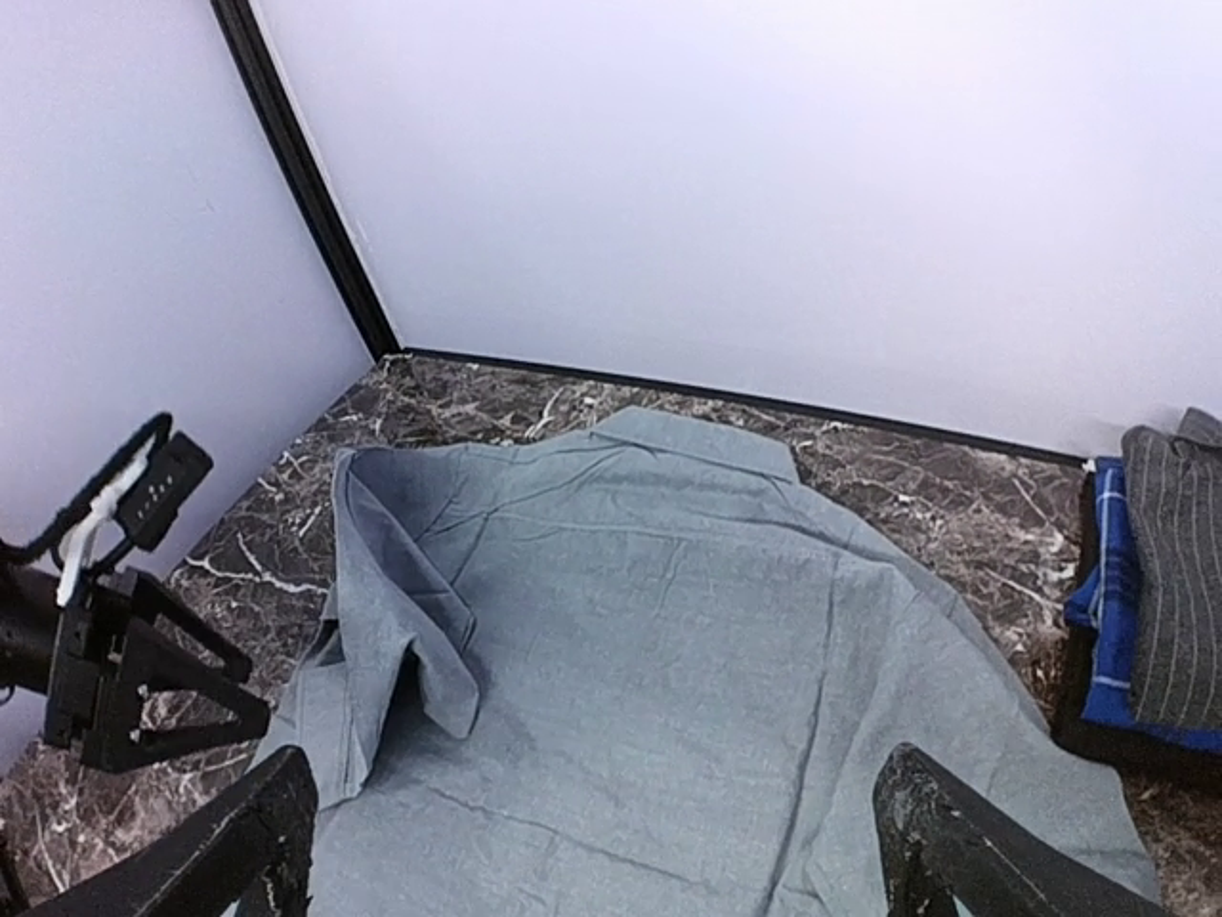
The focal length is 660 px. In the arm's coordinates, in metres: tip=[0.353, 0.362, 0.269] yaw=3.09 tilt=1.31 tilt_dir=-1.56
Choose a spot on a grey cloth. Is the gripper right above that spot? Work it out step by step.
Grey cloth: at (701, 658)
Spot straight below the gripper: below the picture
Error right in the picture ≈ 0.010 m
Error up in the picture ≈ 0.175 m
Picture right, in the arm's axes = (cos(yaw), sin(yaw)) = (cos(3.09), sin(3.09)) = (-0.999, 0.052)
Picture up, in the arm's axes = (-sin(yaw), cos(yaw)) = (-0.052, -0.999)
Move = error right · picture right + error up · picture up = 0.010 · (-0.999, 0.052) + 0.175 · (-0.052, -0.999) = (-0.019, -0.174) m
Goal = tip + move = (0.353, 0.362) + (-0.019, -0.174) = (0.334, 0.188) m
Length of the move = √((-0.019)² + (-0.174)²) = 0.175 m
Lined up (within 0.02 m)? 0.175 ≥ 0.02, so no
